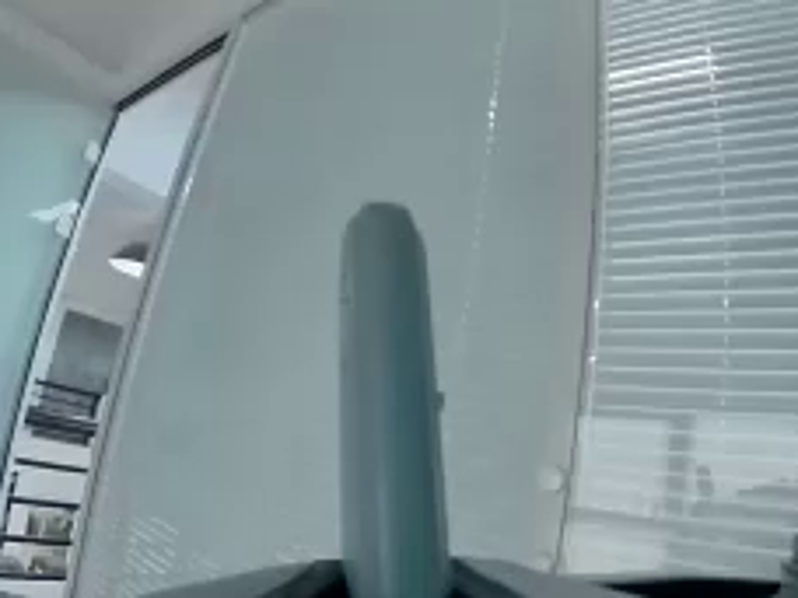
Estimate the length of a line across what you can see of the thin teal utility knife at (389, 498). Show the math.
True size: about 2.0 cm
Edges: (341, 498), (442, 498)
Size in the image = 442 - 341 = 101 px
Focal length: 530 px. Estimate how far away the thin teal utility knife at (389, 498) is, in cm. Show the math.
Depth = focal length * true size / size in the image = 530 * 2.0 / 101 = 10.5 cm
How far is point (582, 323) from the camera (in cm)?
64.5
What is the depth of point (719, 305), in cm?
55.2
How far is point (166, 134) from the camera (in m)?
2.198
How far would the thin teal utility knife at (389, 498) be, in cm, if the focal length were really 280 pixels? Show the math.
Depth = focal length * true size / size in the image = 280 * 2.0 / 101 = 5.5 cm
